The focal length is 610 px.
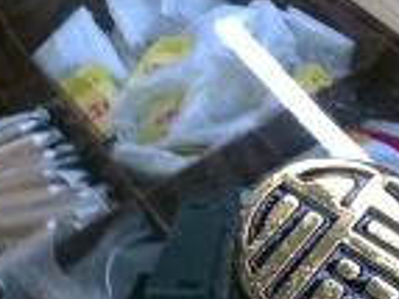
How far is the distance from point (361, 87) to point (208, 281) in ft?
0.68

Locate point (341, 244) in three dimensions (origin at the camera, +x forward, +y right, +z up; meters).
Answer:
(0.091, 0.022, -0.015)

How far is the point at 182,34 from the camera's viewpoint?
0.954 ft

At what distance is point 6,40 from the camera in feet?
0.99

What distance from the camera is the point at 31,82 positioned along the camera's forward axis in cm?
29.5

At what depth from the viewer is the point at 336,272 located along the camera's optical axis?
88mm

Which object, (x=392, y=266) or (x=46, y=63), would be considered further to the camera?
(x=46, y=63)

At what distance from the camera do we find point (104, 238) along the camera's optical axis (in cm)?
21.4

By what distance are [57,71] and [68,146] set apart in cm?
5.7

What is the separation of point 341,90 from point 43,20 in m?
0.15

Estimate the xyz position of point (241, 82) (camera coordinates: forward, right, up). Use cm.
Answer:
(26.5, 1.9, 2.9)

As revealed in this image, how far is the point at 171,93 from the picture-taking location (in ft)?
0.85

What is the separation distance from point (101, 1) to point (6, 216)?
5.08 inches

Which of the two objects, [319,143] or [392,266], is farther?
[319,143]

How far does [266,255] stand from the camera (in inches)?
3.65

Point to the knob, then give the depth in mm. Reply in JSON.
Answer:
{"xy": [338, 261], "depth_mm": 89}

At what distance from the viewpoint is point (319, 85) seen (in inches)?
10.28

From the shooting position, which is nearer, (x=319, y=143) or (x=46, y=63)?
(x=319, y=143)
